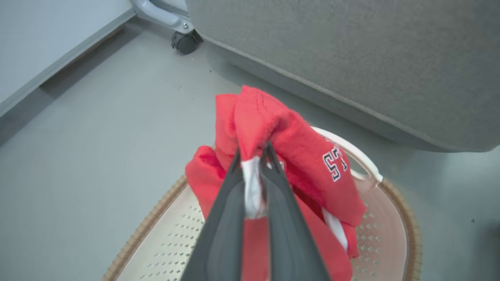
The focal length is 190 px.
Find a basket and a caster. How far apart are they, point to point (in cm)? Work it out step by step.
Basket: at (151, 258), depth ≈ 20.7 cm
Caster: at (184, 42), depth ≈ 50.1 cm
Gap in the image plane ≈ 38.8 cm
Depth gap = 50.1 - 20.7 = 29.4 cm
Total distance = sqrt(gap in the image plane^2 + depth gap^2) = sqrt(38.8^2 + 29.4^2) = 48.7 cm
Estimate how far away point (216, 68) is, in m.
0.495
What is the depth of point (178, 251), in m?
0.250
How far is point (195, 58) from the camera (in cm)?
51.4
